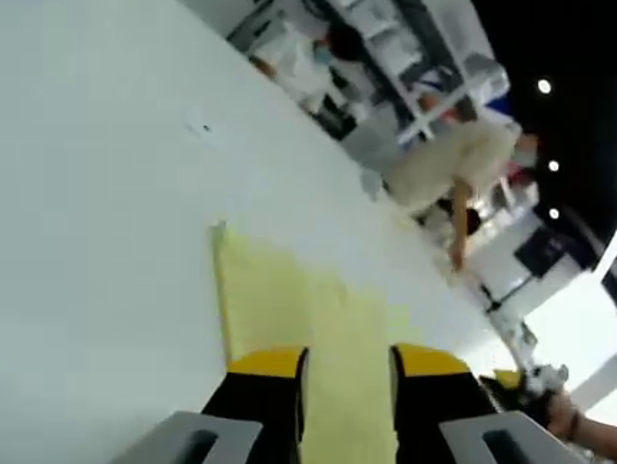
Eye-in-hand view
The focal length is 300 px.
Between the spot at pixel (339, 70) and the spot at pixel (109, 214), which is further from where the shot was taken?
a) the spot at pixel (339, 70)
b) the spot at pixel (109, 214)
a
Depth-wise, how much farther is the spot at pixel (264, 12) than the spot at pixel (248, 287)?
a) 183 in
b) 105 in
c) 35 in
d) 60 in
d
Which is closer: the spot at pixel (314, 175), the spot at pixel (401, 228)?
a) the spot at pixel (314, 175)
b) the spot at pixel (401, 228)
a
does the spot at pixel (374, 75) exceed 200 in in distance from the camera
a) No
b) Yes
a
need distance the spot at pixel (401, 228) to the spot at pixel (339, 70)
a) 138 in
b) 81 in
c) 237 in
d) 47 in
b
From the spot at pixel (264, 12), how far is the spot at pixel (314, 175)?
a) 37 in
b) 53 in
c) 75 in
c
